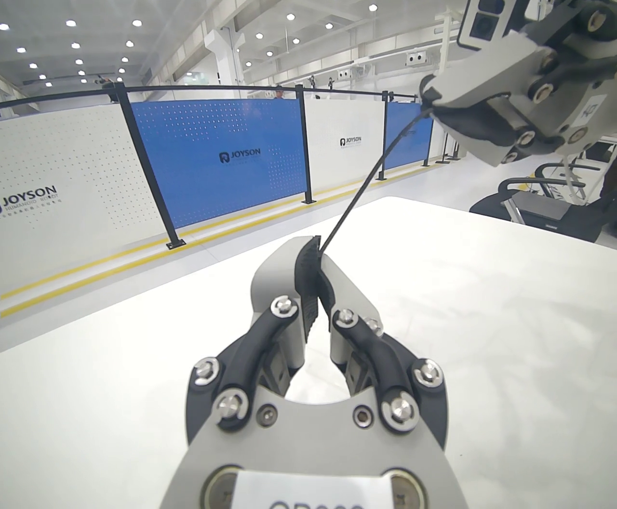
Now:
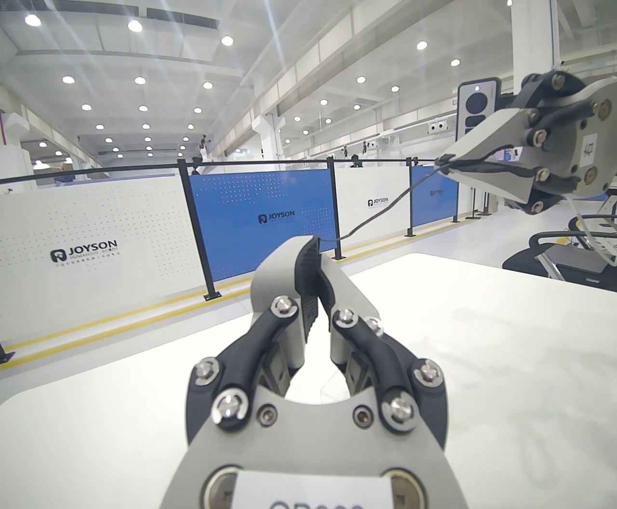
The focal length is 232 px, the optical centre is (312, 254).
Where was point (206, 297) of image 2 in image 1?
[169, 245]
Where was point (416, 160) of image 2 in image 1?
[392, 95]
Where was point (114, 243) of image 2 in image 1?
[52, 189]
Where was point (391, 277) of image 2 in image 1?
[364, 221]
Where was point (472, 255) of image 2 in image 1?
[438, 199]
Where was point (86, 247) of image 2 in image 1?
[21, 196]
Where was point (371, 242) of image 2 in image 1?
[342, 185]
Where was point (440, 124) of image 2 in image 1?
[419, 55]
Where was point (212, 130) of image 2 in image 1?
[156, 48]
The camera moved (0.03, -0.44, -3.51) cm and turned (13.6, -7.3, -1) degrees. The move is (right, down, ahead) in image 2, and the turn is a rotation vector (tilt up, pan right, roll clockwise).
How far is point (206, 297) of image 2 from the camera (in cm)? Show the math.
Match in image 1: (169, 245)
Lens distortion: small
Corrected for the turn = (169, 245) rotated by (-13.6, 7.3, 1) degrees = (205, 297)
Parallax in x = 205 - 206 = -1 px, too small to triangulate
Depth by eye ~ 205.9 cm
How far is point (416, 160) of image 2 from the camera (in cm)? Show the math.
Match in image 1: (392, 95)
Lens distortion: small
Corrected for the turn = (392, 95) rotated by (-13.6, 7.3, 1) degrees = (417, 162)
Parallax in y = 162 - 160 = 2 px, too small to triangulate
Depth by eye ~ 332.8 cm
